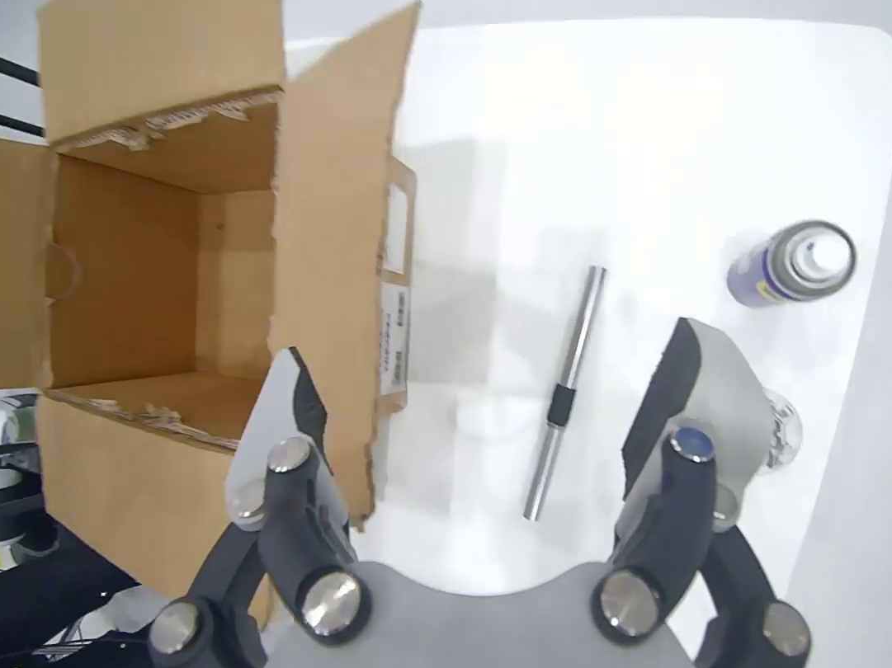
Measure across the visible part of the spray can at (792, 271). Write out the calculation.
Physical size ≈ 4.1 cm
Edges: (779, 230), (803, 302)
Size in pixels = √((803 − 779)² + (302 − 230)²) = 76 px
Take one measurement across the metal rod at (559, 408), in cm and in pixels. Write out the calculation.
Physical size ≈ 22.6 cm
Edges: (532, 520), (595, 266)
Size in pixels = √((595 − 532)² + (520 − 266)²) = 262 px
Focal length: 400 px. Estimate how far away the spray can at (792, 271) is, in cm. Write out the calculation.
Depth = focal length × physical size ÷ size in pixels = 400 × 4.1 ÷ 76 = 21.6 cm
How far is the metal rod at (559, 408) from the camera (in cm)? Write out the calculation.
Depth = focal length × physical size ÷ size in pixels = 400 × 22.6 ÷ 262 = 34.5 cm
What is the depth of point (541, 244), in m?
0.349
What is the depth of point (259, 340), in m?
0.443
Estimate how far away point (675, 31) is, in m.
0.307
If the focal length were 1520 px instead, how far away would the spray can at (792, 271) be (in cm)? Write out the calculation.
Depth = focal length × physical size ÷ size in pixels = 1520 × 4.1 ÷ 76 = 82.0 cm
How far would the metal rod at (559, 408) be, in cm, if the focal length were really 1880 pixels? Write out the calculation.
Depth = focal length × physical size ÷ size in pixels = 1880 × 22.6 ÷ 262 = 162.2 cm
